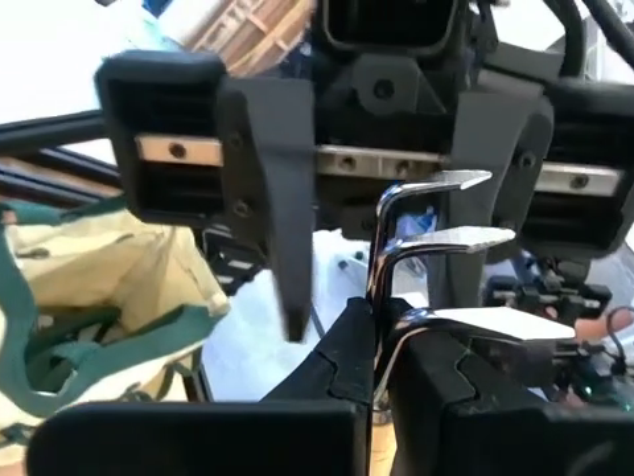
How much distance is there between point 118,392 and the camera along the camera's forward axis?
0.887 feet

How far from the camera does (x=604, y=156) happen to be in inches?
5.57

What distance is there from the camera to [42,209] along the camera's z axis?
26.1 centimetres

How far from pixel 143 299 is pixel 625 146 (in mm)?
374

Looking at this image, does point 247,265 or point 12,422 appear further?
point 247,265

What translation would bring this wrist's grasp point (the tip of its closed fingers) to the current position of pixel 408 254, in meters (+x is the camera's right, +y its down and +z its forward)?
(0.006, -0.016, -0.014)

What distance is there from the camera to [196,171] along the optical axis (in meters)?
0.160

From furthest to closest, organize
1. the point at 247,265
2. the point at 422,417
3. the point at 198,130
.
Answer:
the point at 247,265 → the point at 198,130 → the point at 422,417

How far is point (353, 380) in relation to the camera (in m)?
0.064

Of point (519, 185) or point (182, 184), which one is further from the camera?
point (182, 184)

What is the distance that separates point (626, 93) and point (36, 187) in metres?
0.482

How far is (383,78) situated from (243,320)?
1.884 metres

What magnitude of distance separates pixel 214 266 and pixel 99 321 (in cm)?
27.2

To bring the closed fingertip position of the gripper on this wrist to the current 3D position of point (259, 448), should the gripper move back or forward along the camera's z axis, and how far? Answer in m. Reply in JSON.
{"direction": "back", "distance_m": 0.073}

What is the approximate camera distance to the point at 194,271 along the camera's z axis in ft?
1.186

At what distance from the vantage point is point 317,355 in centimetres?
7.3

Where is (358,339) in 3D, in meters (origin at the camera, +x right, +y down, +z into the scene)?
(0.008, 0.019, 0.080)

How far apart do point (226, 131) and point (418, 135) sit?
6.3cm

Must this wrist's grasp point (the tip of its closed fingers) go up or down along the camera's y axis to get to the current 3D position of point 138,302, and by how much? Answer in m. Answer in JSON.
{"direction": "down", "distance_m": 0.039}

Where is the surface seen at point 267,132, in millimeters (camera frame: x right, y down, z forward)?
(-14, -30, 123)

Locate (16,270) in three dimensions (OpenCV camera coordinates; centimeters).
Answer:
(-15.7, 1.7, 22.8)

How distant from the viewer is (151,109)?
0.146 metres

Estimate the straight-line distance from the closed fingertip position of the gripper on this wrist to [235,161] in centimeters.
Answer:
6.8

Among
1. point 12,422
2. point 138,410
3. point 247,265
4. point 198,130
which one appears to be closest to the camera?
point 138,410

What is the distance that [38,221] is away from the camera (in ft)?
0.832

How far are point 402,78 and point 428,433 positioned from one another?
10.8cm

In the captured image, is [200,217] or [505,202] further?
[200,217]
